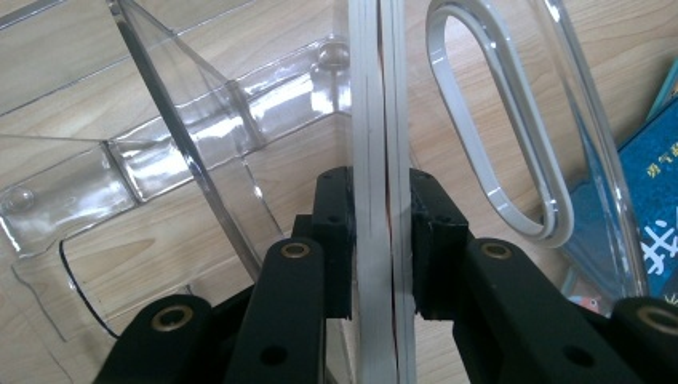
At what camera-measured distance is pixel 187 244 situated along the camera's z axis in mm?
215

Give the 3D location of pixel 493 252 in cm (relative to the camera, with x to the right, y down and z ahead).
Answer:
(3.4, 1.3, 7.7)

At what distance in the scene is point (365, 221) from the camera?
82mm

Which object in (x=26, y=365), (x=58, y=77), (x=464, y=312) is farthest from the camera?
(x=26, y=365)

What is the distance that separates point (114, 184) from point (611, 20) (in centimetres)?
32.4

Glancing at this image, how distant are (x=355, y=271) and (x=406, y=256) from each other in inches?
0.51

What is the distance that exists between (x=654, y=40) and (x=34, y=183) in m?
0.39

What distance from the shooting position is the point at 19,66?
19.4 centimetres

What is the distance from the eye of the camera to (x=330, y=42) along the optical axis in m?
0.21

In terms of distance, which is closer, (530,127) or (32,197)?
(530,127)

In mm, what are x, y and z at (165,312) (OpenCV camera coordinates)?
(-30, 21, 60)

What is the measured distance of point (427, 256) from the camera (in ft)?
0.26

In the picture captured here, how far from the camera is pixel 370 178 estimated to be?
0.269 feet

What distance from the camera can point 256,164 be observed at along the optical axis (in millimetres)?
212

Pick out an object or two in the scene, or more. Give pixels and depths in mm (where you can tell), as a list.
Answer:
- thin white-edged book (382, 120): 82 mm
- clear plastic rack (199, 136)

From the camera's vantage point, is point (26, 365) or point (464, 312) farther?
point (26, 365)

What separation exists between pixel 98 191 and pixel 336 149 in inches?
5.71

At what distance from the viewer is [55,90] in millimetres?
197
